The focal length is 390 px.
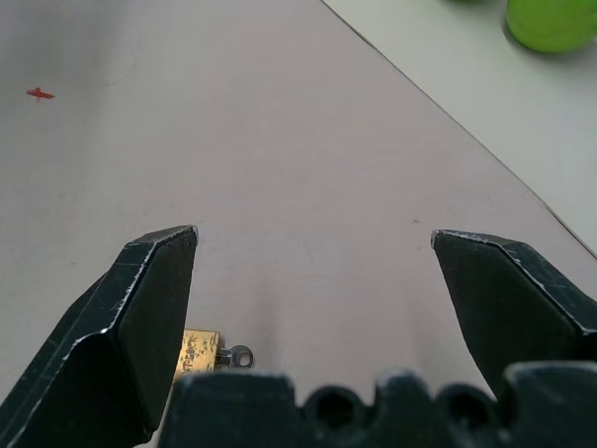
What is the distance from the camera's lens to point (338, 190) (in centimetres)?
20.7

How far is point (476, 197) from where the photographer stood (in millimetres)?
221

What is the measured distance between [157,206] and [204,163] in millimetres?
34

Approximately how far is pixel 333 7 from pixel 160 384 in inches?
11.88

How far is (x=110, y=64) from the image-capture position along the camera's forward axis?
0.728 ft

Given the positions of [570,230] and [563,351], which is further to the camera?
[570,230]

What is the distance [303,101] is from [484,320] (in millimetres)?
186

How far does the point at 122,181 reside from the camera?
0.613 ft

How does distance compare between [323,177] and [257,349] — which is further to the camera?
[323,177]

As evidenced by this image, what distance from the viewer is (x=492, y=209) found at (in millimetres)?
219

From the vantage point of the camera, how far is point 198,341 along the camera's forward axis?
152 millimetres

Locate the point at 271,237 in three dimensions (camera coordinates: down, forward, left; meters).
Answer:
(0.006, 0.187, 0.013)

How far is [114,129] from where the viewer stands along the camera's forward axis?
0.20m

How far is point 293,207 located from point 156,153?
0.08 m

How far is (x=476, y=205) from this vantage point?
0.22 meters

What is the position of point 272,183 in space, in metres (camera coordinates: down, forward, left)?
(-0.021, 0.202, 0.014)

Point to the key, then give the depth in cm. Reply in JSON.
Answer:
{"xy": [241, 355], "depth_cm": 15.8}

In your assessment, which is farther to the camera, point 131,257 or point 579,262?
point 579,262
